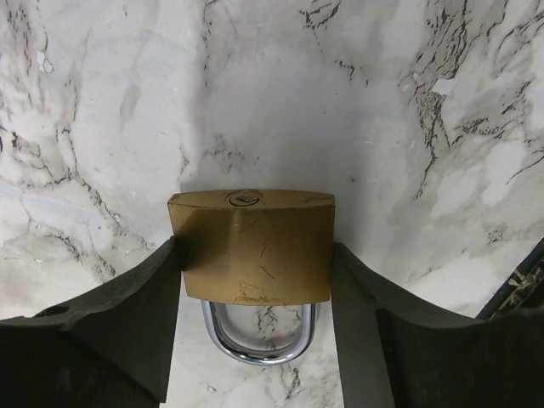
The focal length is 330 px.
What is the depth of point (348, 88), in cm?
12.1
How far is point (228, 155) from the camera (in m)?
0.136
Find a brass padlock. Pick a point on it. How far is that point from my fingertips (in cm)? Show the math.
Where the fingertips would meet: at (259, 250), depth ≈ 14.9 cm
Brass padlock: at (257, 246), depth ≈ 13.1 cm
Ahead = object depth - fingertip depth = 13.1 - 14.9 = -1.8 cm
Right of the fingertips ≈ 0.0 cm
Down from the fingertips ≈ -0.4 cm
Straight-line distance = sqrt(ahead^2 + right^2 + down^2) = sqrt((-1.8)^2 + 0.0^2 + (-0.4)^2) = 1.8 cm
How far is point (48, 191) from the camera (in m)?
0.149
